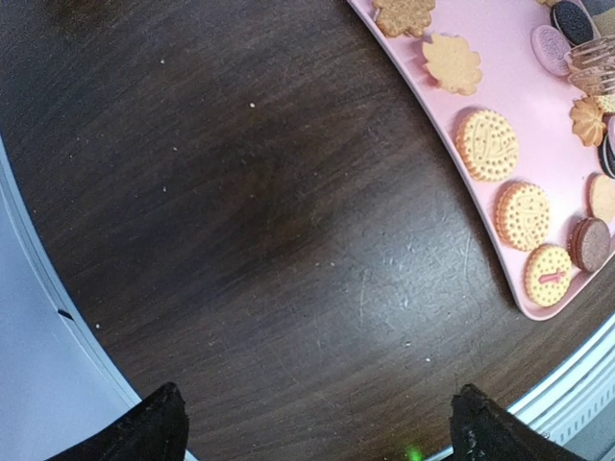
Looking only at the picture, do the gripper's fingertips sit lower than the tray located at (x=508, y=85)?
yes

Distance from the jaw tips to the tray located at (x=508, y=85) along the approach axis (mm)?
155 mm

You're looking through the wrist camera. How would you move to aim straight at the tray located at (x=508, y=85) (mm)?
right by 136 mm, then up by 111 mm

